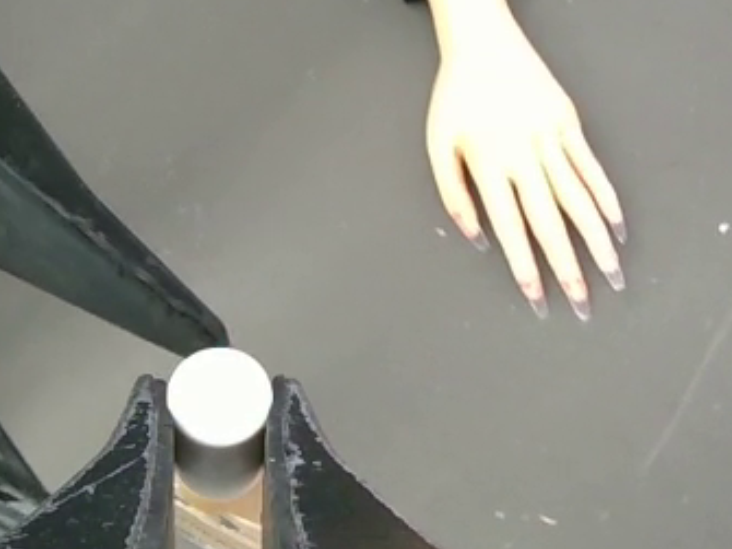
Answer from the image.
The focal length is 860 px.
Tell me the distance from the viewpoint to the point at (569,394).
19.6 in

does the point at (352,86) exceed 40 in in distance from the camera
no

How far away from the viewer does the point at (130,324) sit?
6.6 in

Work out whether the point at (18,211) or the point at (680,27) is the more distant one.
the point at (680,27)

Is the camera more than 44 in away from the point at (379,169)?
no

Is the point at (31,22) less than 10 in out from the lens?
no

